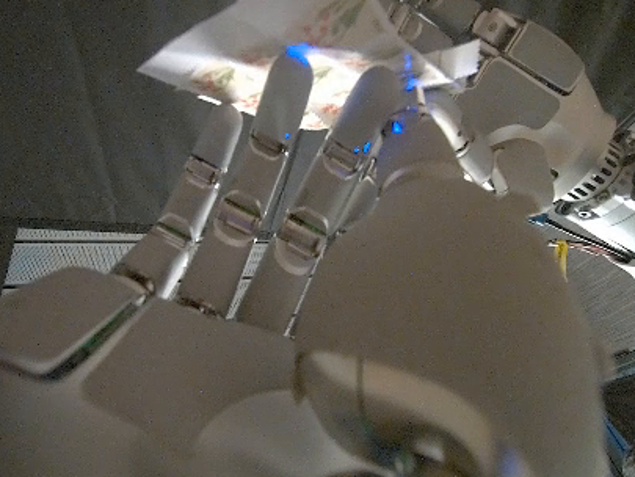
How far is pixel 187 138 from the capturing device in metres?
0.655

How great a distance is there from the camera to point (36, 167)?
2.013ft

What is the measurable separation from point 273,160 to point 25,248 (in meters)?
1.638

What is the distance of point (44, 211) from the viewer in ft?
2.275

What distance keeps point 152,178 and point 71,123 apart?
6.74 inches

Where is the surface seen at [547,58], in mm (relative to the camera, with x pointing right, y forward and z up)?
(134, 220, 98)

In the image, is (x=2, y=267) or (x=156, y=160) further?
(x=2, y=267)

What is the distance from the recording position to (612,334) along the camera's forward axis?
1.630 metres

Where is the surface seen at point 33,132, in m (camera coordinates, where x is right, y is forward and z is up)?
(-0.497, 0.564, 0.171)

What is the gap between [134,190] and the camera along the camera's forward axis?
0.716 m

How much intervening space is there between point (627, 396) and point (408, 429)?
6.891ft

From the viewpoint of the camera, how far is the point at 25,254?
1.272 metres

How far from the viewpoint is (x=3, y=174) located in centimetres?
60.8

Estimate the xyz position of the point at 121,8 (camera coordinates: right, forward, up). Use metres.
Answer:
(-0.276, 0.466, 0.299)

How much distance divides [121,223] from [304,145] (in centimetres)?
46.0

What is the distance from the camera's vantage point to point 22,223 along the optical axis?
2.307 feet

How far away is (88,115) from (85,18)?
0.509ft

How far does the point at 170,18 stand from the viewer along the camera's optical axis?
0.492 m

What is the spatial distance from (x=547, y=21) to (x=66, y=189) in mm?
946
